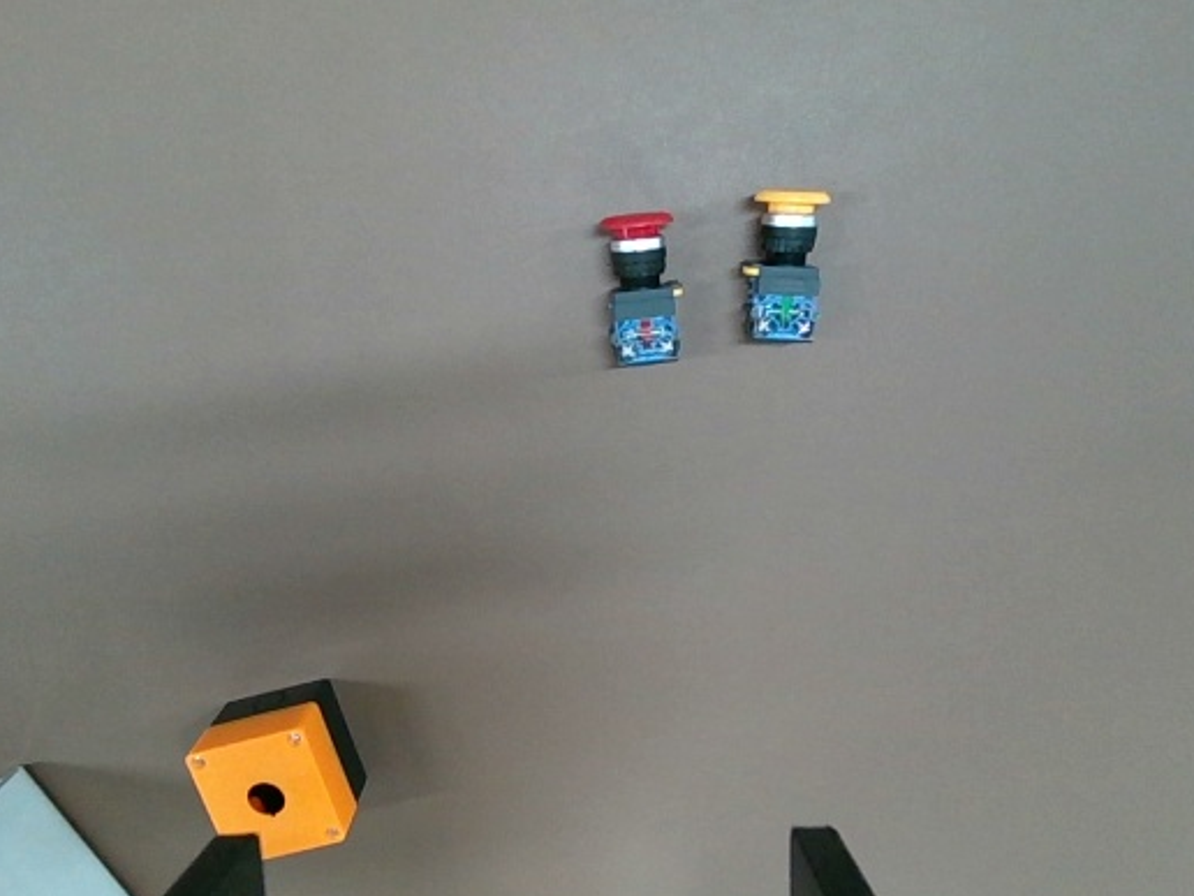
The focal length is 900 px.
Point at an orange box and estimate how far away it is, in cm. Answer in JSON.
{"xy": [274, 769], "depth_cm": 50.9}
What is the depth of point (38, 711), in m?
0.565
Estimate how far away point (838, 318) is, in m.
0.503
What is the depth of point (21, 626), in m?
0.548
